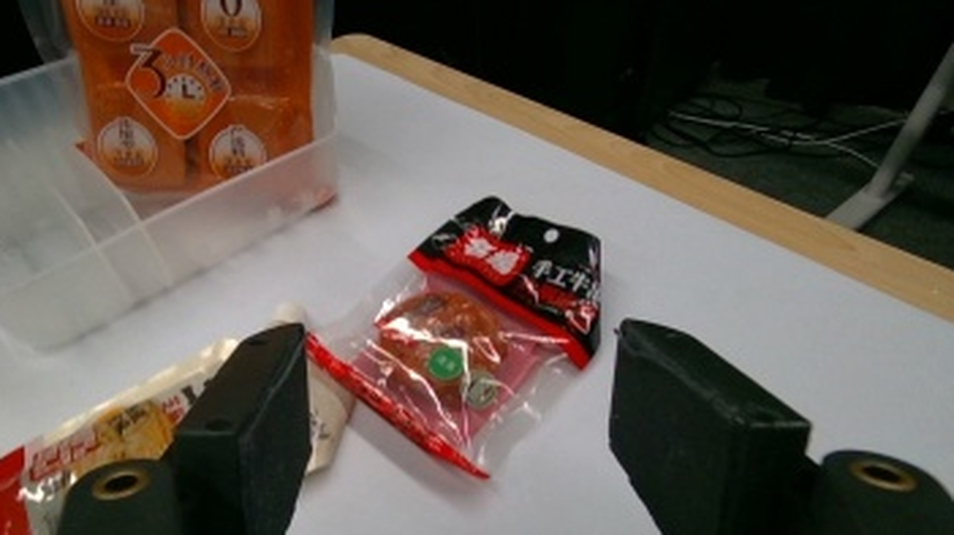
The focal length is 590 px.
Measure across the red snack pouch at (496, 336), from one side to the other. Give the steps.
Physical size ≈ 11.0 cm
Edges: (407, 258), (558, 391)
Size in the image = √((558 - 407)² + (391 - 258)²) = 201 px
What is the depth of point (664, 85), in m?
1.67
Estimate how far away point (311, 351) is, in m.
0.29
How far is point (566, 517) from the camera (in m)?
0.24
